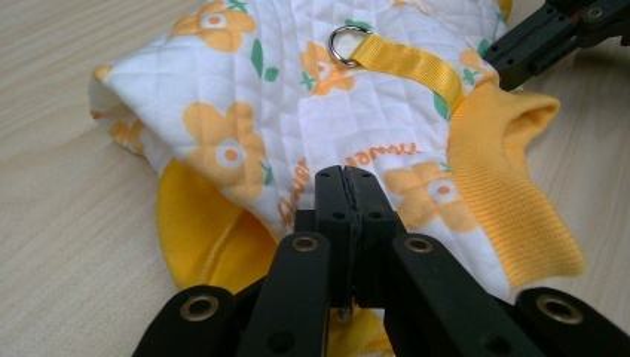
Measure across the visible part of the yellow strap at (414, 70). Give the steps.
Actual size ≈ 4.8 cm
Endpoints: (360, 42), (461, 95)
Apparent size = sqrt((461 - 360)^2 + (95 - 42)^2) = 114 px
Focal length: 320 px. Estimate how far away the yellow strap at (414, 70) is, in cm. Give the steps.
Depth = focal length * actual size / apparent size = 320 * 4.8 / 114 = 13.5 cm
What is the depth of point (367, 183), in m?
0.091
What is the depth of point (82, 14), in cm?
16.8
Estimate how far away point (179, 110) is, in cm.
8.4
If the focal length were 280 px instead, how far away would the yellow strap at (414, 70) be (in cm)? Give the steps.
Depth = focal length * actual size / apparent size = 280 * 4.8 / 114 = 11.8 cm
